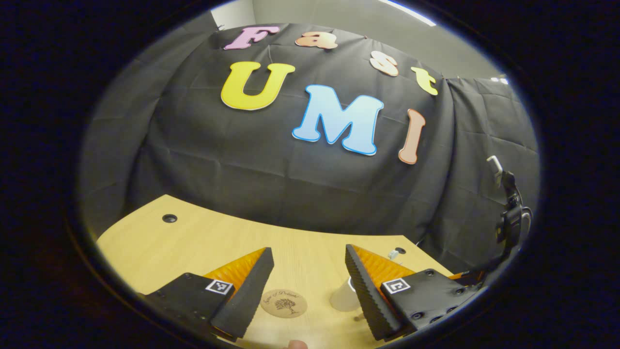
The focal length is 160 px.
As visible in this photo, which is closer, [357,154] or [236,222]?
[236,222]

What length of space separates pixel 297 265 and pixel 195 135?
80.0 centimetres

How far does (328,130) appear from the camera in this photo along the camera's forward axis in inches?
27.88

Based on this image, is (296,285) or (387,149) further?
(387,149)

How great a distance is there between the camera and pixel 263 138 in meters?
0.686

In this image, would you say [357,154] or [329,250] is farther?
[357,154]

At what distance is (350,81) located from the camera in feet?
2.221

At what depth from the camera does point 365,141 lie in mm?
731

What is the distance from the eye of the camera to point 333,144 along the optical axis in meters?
0.722

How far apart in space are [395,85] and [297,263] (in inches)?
45.37

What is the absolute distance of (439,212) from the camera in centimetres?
76.0

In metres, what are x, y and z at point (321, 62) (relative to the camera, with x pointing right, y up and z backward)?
(0.067, 0.752, -0.635)

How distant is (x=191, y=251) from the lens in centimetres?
28.3

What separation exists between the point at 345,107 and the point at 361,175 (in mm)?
412

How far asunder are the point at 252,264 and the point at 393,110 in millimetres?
971

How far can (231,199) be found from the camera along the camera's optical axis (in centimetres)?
71.6

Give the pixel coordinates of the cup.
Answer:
(343,297)

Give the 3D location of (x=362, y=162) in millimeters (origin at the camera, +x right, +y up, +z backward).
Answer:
(264, 100, -752)
